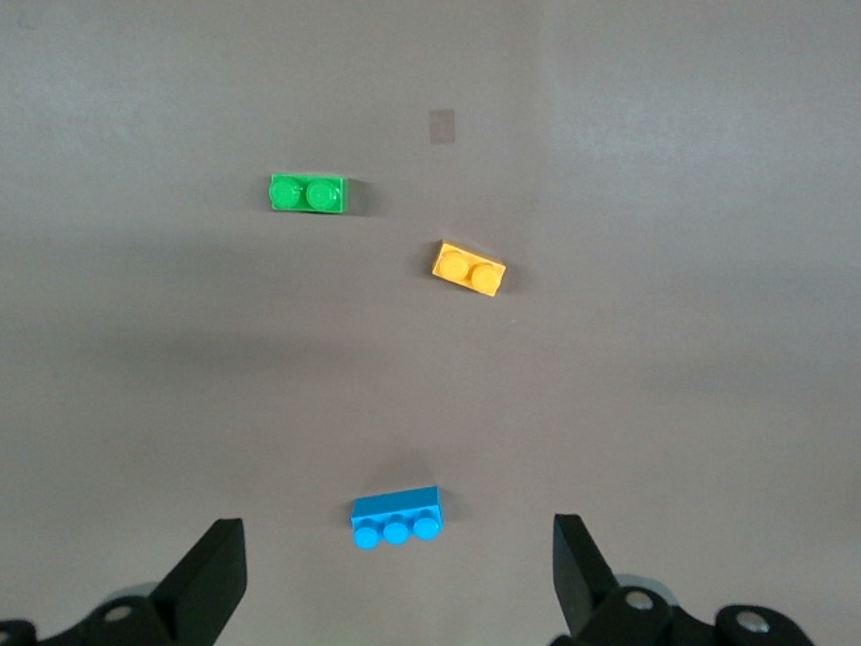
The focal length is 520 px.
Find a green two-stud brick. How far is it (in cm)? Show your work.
Location: (315, 194)
Edge pixels: (269, 192), (347, 195)
Apparent size = √((347 − 269)² + (195 − 192)²) = 78 px
Physical size ≈ 6.7 cm
Distance from the camera = focal length × physical size ÷ apparent size = 520 × 6.7 ÷ 78 = 44.7 cm
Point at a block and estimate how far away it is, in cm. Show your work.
Location: (393, 517)
Edge pixels: (353, 525), (442, 511)
Apparent size = √((442 − 353)² + (525 − 511)²) = 90 px
Physical size ≈ 9.5 cm
Distance from the camera = focal length × physical size ÷ apparent size = 520 × 9.5 ÷ 90 = 54.9 cm
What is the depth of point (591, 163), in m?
0.497
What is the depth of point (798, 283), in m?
0.533
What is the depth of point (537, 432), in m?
0.571
